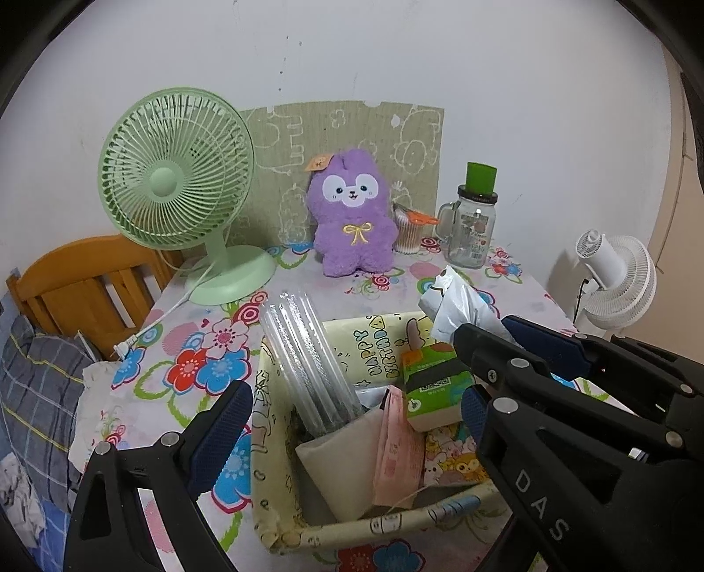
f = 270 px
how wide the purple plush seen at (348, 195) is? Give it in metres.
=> About 0.120 m.
